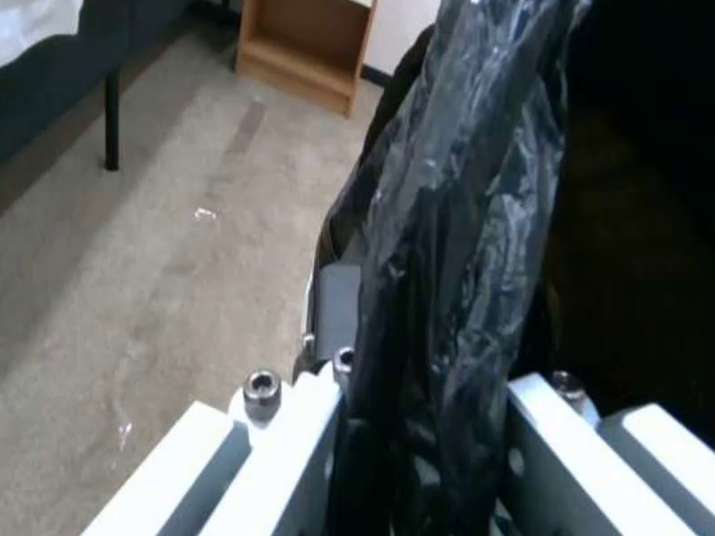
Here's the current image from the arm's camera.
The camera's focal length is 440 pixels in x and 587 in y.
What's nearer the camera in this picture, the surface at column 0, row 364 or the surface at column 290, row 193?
surface at column 0, row 364

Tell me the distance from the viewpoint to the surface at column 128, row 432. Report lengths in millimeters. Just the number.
573

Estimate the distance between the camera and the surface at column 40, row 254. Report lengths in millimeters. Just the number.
694

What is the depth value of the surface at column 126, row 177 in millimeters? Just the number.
896

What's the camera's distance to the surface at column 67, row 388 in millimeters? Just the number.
578

